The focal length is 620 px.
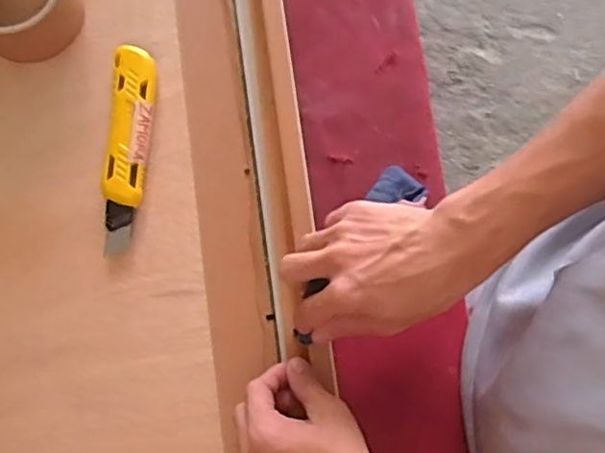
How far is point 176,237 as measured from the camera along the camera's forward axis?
0.479 m

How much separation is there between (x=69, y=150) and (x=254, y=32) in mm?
177

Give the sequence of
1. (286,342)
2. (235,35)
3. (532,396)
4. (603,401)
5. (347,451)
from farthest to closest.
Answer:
(235,35) → (286,342) → (347,451) → (532,396) → (603,401)

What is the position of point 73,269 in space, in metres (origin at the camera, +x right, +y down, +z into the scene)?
(-0.177, 0.033, 0.475)

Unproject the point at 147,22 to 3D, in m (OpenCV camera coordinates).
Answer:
(-0.129, -0.170, 0.512)

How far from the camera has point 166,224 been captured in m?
0.480

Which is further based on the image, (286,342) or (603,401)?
(286,342)

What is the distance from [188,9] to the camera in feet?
1.697

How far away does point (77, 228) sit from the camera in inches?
18.91

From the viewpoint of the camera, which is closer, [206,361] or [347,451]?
[347,451]

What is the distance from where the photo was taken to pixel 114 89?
48.6 cm

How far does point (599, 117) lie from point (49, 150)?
1.303ft

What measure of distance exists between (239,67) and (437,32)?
1.028 m

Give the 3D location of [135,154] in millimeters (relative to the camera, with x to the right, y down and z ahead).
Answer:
(-129, -55, 476)

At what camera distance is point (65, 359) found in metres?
0.462

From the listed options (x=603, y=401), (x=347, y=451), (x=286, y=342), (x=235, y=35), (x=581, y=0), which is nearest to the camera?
(x=603, y=401)

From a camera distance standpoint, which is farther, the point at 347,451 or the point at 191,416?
the point at 191,416

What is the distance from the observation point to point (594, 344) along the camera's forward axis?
299mm

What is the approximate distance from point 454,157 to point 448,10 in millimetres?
361

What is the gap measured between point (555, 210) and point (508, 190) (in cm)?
2.8

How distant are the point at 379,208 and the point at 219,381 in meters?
0.177

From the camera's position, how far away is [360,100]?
529mm

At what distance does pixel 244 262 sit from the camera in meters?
0.479
